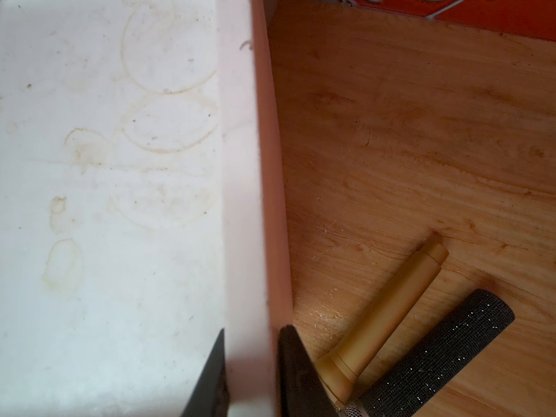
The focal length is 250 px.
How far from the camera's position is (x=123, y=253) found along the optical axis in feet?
0.366

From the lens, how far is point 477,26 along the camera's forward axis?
380 millimetres

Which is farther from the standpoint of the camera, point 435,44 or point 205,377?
point 435,44

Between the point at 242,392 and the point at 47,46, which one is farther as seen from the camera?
the point at 47,46

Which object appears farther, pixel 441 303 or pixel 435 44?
pixel 435 44

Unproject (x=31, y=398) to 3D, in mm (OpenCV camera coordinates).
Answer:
(-106, 76, 102)

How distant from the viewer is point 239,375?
74mm

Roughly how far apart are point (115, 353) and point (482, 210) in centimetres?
40.8

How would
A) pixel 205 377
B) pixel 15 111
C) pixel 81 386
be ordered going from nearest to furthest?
pixel 205 377, pixel 81 386, pixel 15 111

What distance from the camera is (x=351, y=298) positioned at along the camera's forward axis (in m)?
0.337

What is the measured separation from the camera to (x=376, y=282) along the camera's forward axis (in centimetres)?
33.8

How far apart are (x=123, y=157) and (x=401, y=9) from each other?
1.523 ft

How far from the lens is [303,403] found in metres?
0.065

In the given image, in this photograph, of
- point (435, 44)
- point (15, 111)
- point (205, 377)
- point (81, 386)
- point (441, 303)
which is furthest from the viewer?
point (435, 44)

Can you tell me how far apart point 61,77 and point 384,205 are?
1.145 feet

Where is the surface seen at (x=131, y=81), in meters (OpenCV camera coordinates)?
(-0.078, -0.062, 0.124)

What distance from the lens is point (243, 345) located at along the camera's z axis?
7.6 cm

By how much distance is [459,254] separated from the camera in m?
0.336

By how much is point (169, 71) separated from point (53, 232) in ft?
0.310

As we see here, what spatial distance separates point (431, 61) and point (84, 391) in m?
0.489

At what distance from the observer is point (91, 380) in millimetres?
103

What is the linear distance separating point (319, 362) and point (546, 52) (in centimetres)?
49.1

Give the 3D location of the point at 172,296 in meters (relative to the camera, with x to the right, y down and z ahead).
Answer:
(-0.047, 0.036, 0.108)
